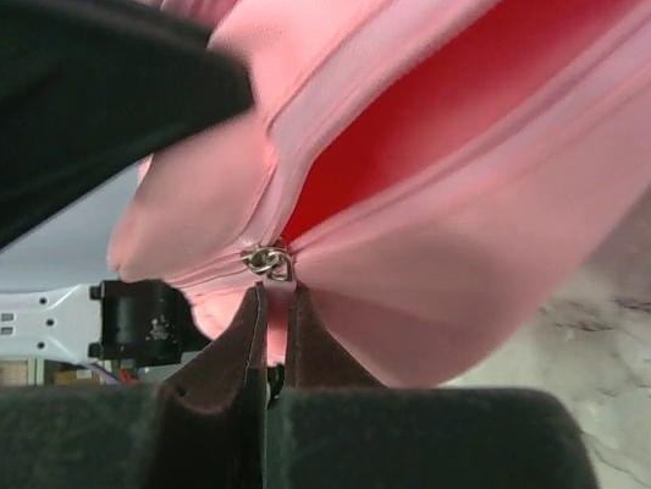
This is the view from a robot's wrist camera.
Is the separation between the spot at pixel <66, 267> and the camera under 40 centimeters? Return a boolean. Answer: false
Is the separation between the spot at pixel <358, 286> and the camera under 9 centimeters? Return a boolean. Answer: false
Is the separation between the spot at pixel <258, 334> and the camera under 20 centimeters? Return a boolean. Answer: true
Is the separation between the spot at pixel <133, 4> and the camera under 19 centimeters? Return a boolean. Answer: true
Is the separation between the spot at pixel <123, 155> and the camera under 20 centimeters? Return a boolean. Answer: true
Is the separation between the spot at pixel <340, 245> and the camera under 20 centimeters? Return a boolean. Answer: true
